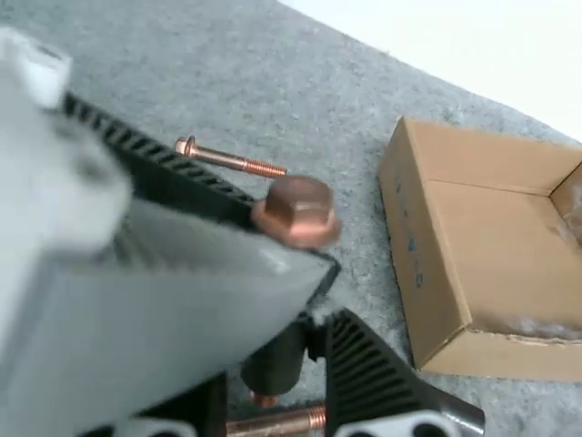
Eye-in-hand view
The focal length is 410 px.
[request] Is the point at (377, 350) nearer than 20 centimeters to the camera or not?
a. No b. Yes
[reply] b
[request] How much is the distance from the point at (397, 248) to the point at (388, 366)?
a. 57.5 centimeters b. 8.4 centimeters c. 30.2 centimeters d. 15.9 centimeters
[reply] d
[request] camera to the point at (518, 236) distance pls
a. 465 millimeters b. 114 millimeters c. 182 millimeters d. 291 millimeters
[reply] d
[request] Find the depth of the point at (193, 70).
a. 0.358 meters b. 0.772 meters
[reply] a
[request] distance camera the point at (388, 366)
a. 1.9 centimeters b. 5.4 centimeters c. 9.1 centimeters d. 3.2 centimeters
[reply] c
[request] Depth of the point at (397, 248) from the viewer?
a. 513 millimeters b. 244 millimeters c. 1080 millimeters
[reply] b
